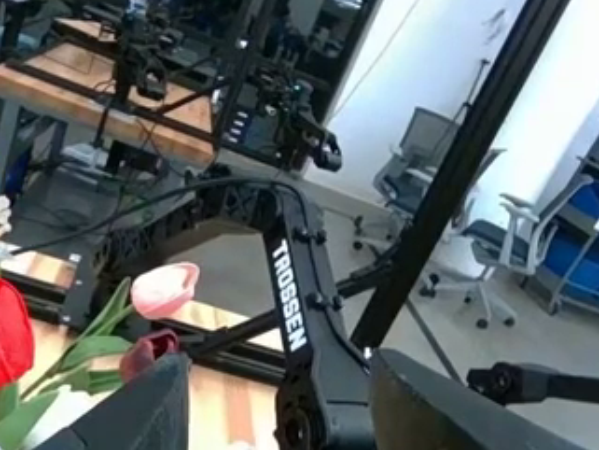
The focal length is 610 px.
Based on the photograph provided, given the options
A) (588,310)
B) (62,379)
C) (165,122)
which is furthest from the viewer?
(588,310)

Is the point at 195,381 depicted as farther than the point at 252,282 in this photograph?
No

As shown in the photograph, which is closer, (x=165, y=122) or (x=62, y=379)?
(x=62, y=379)

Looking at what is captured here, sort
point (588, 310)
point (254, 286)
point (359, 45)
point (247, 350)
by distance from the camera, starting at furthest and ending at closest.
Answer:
point (588, 310), point (359, 45), point (254, 286), point (247, 350)

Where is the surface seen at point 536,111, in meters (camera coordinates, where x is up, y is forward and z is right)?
(0.808, 4.651, 1.687)

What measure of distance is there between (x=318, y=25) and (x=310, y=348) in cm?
479.7

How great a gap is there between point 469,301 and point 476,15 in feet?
7.301

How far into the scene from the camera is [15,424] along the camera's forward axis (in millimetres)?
255

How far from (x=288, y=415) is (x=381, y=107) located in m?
4.904

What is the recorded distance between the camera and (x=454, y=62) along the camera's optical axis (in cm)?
512.0

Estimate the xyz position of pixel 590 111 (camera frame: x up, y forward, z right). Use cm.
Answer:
(81.2, 471.8, 208.9)

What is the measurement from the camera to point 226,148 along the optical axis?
2.217 meters

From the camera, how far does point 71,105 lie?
1.941 meters

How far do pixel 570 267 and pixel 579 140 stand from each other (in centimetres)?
116.5

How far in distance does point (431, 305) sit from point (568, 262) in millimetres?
1775

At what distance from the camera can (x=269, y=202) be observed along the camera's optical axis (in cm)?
54.1

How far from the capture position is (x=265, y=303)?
125.40 inches

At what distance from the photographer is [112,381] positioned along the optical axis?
1.245 feet

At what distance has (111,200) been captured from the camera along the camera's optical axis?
9.897ft

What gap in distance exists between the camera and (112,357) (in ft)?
1.309

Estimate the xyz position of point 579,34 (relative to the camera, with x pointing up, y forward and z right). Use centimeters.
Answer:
(130.1, 451.7, 190.8)

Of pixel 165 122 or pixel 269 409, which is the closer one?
pixel 269 409

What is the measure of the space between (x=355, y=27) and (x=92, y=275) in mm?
4448
